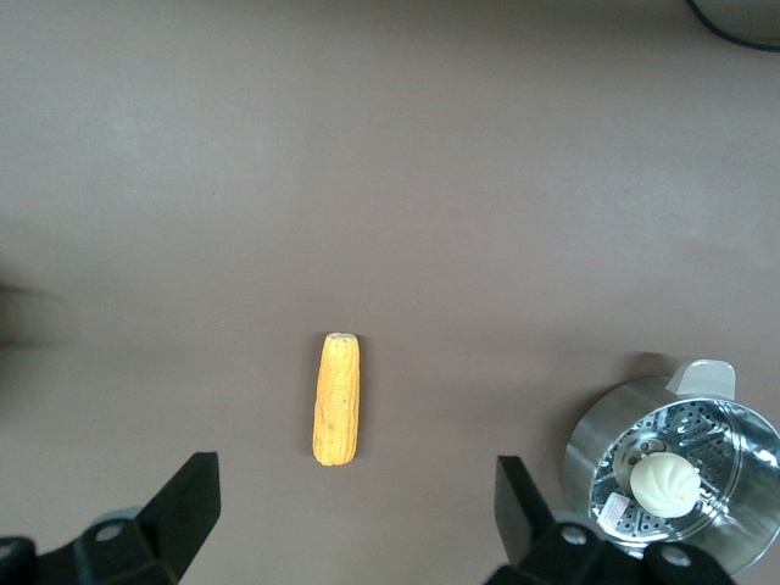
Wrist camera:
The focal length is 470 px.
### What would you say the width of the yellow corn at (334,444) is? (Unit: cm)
The physical width of the yellow corn at (334,444) comes out to 4.6 cm.

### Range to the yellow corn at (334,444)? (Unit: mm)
The yellow corn at (334,444) is at a depth of 534 mm.

